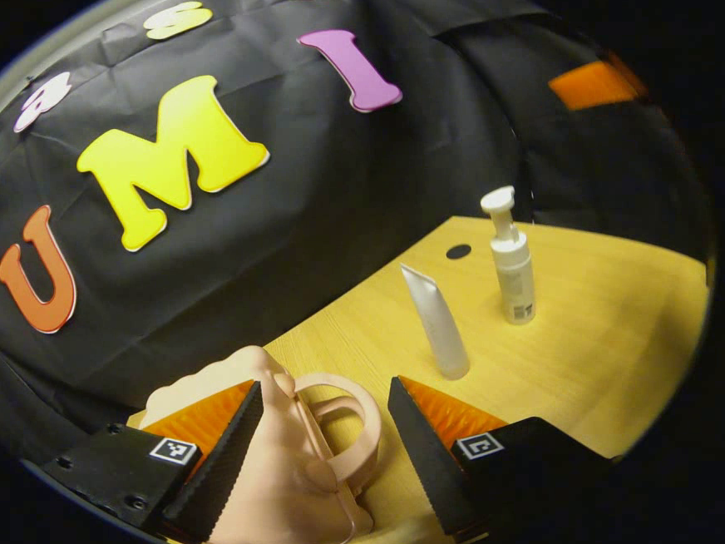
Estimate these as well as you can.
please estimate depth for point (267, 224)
44.2 cm from the camera.
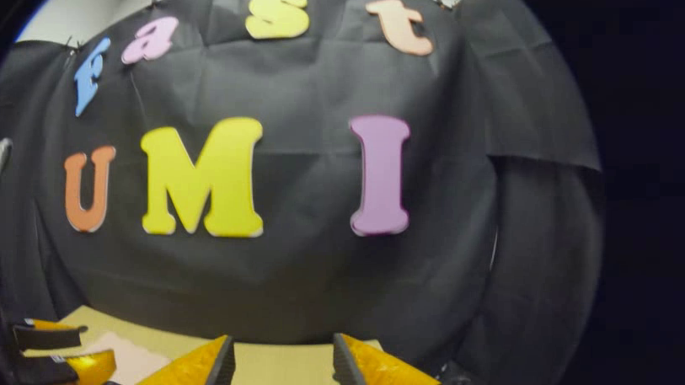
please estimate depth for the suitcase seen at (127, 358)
45.2 cm from the camera.
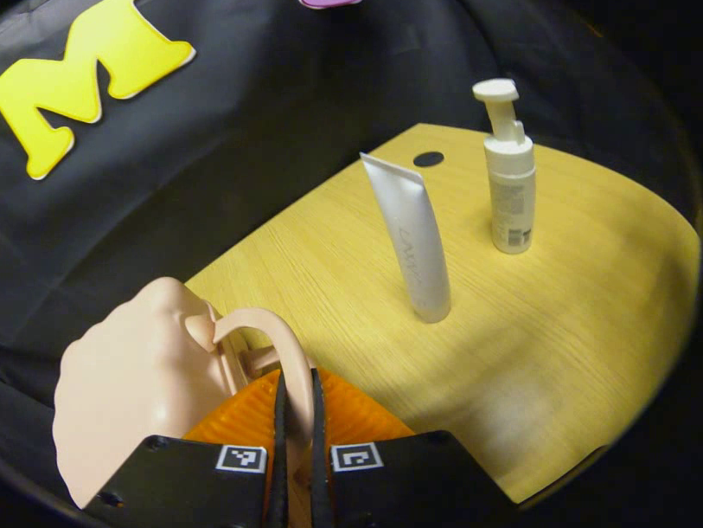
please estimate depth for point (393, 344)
24.0 cm from the camera.
